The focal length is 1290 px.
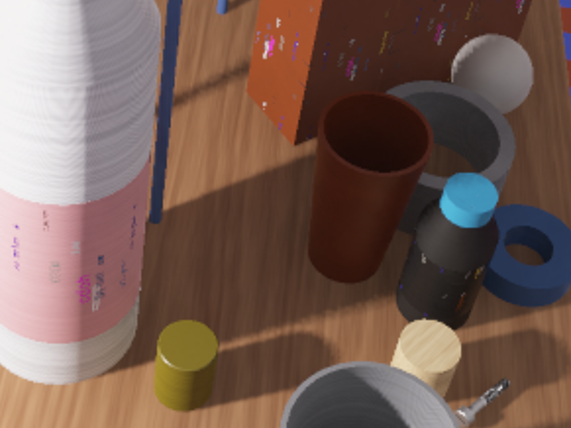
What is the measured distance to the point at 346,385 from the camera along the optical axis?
663 mm

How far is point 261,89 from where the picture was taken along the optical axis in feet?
2.868

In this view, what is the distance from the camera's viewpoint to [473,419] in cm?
74.0

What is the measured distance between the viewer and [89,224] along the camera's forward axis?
0.628 m

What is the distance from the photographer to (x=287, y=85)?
2.765ft

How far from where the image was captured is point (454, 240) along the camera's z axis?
727 millimetres

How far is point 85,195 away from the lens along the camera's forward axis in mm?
610

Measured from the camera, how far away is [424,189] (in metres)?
0.798

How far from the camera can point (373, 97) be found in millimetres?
751
